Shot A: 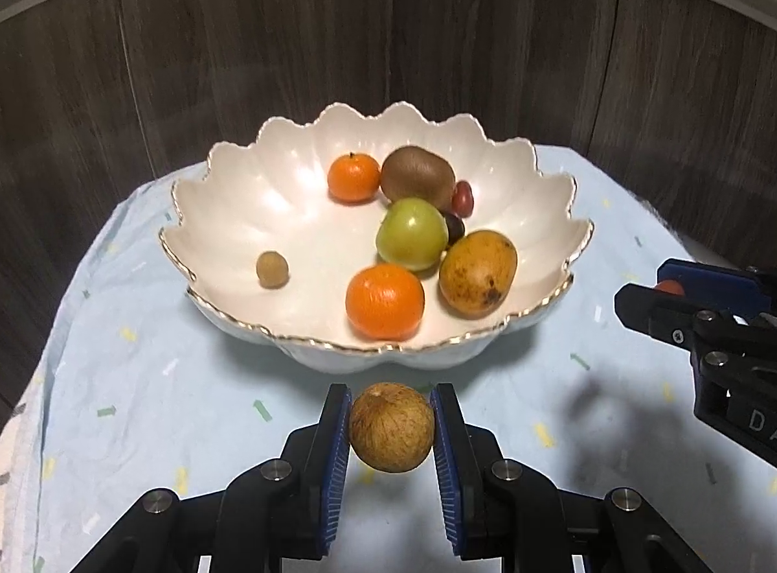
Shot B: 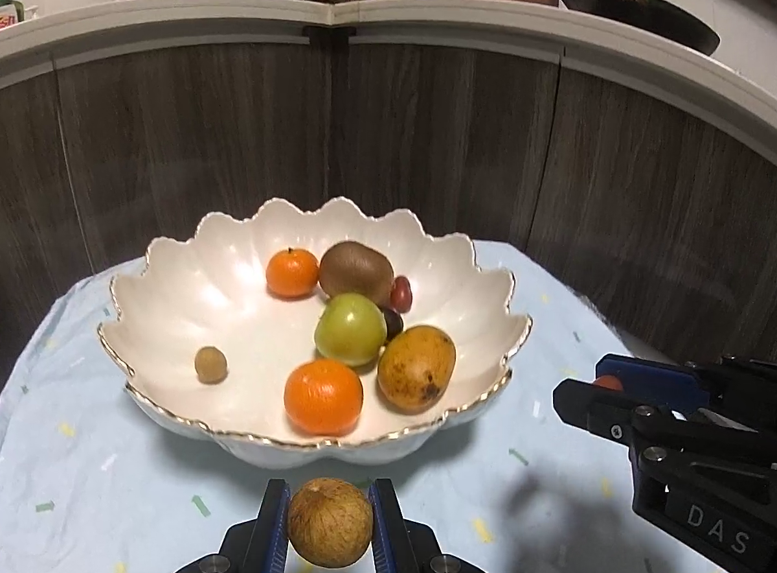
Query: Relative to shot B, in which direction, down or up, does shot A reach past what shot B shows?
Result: Down
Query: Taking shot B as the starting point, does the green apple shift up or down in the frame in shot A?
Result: Up
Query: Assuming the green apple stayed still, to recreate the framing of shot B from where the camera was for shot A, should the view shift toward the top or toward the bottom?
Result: Toward the top
